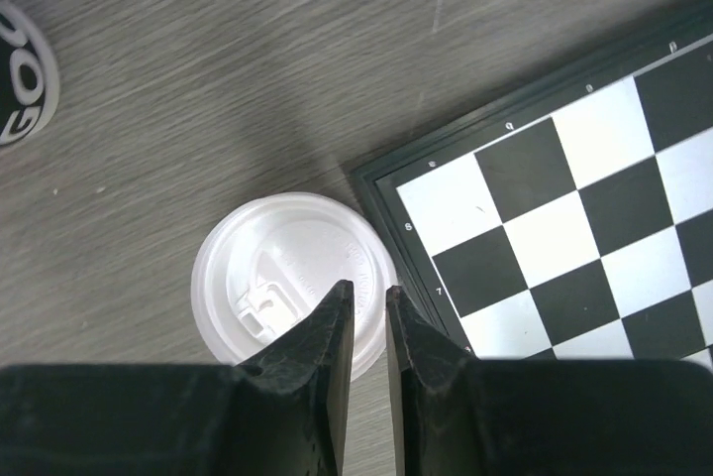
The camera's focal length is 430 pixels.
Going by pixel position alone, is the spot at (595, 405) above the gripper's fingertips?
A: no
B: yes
A
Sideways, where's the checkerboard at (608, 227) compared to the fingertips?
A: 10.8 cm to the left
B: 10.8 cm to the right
B
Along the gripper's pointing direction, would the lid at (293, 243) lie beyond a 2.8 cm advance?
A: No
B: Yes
B
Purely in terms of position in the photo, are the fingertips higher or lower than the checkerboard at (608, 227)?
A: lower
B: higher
A
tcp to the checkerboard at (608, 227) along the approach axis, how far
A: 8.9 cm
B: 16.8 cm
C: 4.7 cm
C
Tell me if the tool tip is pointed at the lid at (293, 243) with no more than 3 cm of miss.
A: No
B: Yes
A
